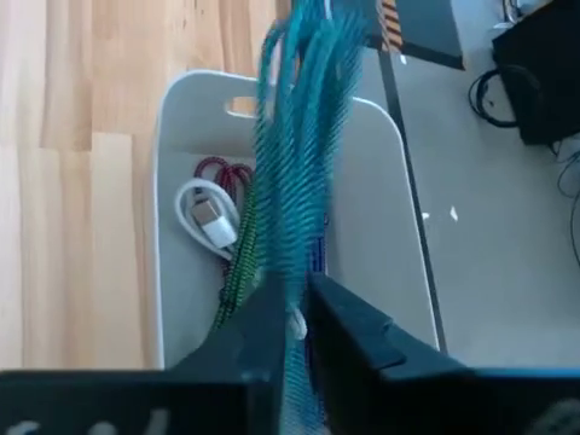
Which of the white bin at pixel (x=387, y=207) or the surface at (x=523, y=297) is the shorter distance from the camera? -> the white bin at pixel (x=387, y=207)
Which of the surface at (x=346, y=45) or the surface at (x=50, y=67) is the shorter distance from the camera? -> the surface at (x=346, y=45)
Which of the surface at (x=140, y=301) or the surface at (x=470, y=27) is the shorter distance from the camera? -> the surface at (x=140, y=301)
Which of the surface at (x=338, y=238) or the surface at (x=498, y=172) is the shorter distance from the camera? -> the surface at (x=338, y=238)
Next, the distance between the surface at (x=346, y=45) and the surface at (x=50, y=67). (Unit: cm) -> 19.3 centimeters
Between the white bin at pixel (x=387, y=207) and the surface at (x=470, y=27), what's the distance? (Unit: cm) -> 238.5 centimeters
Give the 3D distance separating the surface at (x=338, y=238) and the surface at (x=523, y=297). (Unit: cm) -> 195.1 centimeters
